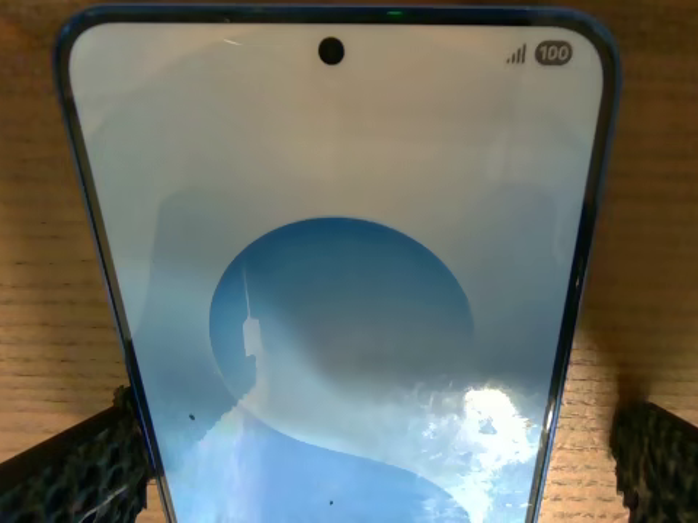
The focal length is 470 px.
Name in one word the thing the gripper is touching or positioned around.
Phone

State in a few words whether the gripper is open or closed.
Open, fingers spread apart

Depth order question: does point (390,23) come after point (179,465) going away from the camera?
no

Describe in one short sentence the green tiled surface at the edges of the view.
The surface is not green tile; it is brown and looks like wood.

